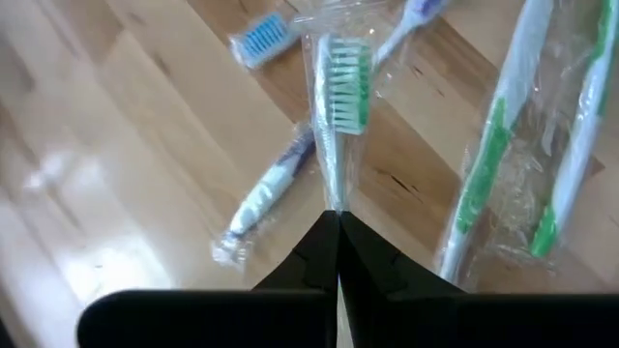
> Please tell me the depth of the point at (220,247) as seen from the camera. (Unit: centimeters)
19.8cm
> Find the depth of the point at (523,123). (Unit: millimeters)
136mm
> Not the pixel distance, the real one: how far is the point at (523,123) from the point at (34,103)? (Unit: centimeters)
34.3cm
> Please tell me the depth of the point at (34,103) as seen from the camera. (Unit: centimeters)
25.4cm
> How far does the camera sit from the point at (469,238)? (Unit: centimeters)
14.6cm
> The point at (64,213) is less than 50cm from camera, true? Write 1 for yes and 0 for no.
1
